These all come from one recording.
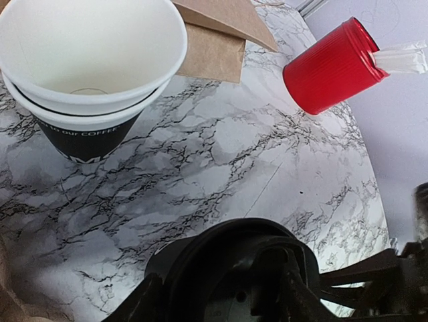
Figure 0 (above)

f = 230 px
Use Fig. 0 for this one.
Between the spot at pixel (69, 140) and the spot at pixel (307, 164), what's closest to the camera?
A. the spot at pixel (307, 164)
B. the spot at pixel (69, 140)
B
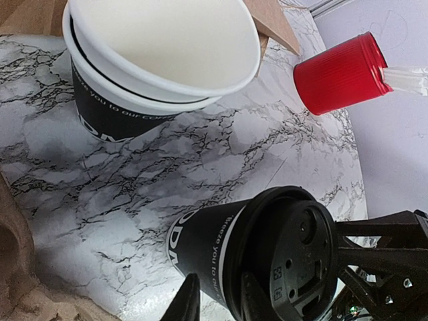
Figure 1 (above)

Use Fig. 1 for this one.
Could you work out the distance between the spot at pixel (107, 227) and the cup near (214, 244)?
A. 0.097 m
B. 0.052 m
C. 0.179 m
A
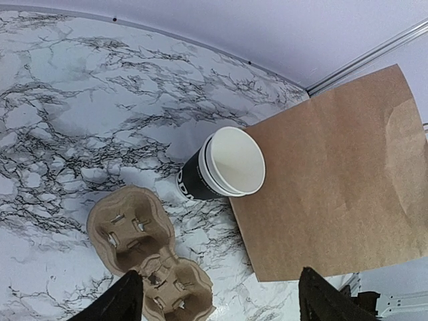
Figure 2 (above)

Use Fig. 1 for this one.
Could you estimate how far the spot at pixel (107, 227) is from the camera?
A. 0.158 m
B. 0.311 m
A
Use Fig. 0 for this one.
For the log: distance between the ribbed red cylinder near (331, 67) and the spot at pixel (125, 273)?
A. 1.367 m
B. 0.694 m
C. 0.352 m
C
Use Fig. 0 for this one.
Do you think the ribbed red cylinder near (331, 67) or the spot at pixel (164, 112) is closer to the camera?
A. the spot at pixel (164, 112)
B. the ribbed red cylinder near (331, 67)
A
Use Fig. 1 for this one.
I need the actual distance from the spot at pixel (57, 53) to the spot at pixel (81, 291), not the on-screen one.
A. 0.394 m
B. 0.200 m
B
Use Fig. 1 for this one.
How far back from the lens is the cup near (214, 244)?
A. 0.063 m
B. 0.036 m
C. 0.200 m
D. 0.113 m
D
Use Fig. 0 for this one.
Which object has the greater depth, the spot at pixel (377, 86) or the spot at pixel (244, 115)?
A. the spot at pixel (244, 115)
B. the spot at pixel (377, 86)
B
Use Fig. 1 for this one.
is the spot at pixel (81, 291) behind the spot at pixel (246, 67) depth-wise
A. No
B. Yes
B
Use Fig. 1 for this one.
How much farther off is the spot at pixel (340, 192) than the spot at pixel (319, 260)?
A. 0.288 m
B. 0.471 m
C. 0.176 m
A
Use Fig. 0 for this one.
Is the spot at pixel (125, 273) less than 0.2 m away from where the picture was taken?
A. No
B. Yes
B
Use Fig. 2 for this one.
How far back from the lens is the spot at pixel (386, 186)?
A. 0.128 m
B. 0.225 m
B
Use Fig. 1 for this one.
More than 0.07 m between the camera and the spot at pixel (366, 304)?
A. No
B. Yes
B
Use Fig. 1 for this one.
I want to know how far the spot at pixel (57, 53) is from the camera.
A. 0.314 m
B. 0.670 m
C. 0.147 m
C
